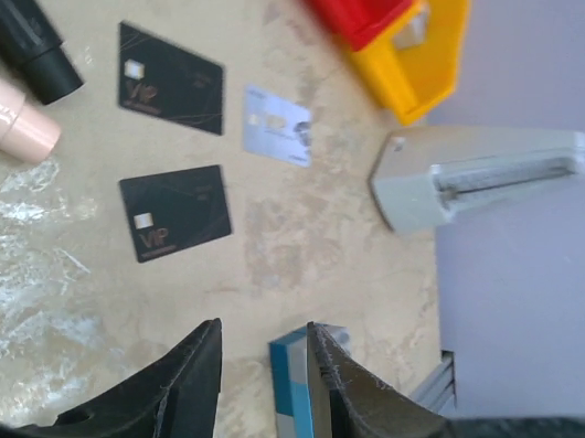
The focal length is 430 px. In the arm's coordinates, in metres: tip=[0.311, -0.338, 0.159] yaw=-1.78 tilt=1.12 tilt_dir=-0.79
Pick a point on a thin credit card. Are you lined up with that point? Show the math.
Thin credit card: at (277, 124)
Where the gripper would land, going straight down: (76, 304)
Gap right in the image: about 0.168 m
Gap up in the image: about 0.145 m
Image right, in the arm's axes = (cos(yaw), sin(yaw)) = (cos(-1.78), sin(-1.78)) = (-0.208, -0.978)
Image up, in the arm's axes = (-sin(yaw), cos(yaw)) = (0.978, -0.208)
Move = gap right * image right + gap up * image up = 0.168 * (-0.208, -0.978) + 0.145 * (0.978, -0.208) = (0.107, -0.194) m
New position = tip + move = (0.311, -0.338) + (0.107, -0.194) = (0.418, -0.532) m
Distance to move = sqrt(0.107^2 + (-0.194)^2) = 0.222 m
Lined up (within 0.02 m)? 0.222 >= 0.02, so no
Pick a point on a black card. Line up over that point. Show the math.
Black card: at (170, 84)
Where the gripper would land, going straight down: (76, 304)
Gap right in the image: about 0.058 m
Gap up in the image: about 0.144 m
Image right, in the arm's axes = (cos(yaw), sin(yaw)) = (cos(-1.78), sin(-1.78)) = (-0.208, -0.978)
Image up, in the arm's axes = (-sin(yaw), cos(yaw)) = (0.978, -0.208)
Move = gap right * image right + gap up * image up = 0.058 * (-0.208, -0.978) + 0.144 * (0.978, -0.208) = (0.129, -0.087) m
New position = tip + move = (0.311, -0.338) + (0.129, -0.087) = (0.440, -0.425) m
Distance to move = sqrt(0.129^2 + (-0.087)^2) = 0.156 m
Lined up to begin with (within 0.02 m)? 0.156 >= 0.02, so no
